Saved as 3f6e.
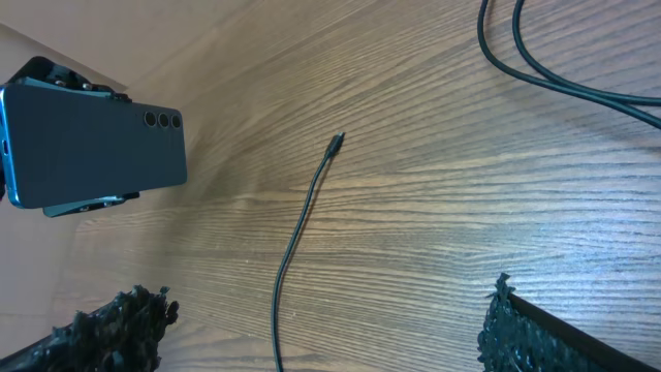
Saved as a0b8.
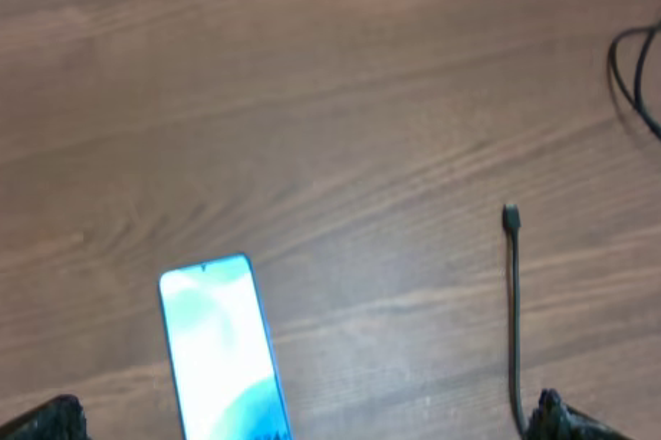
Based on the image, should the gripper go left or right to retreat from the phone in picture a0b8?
right
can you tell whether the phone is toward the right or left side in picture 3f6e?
left
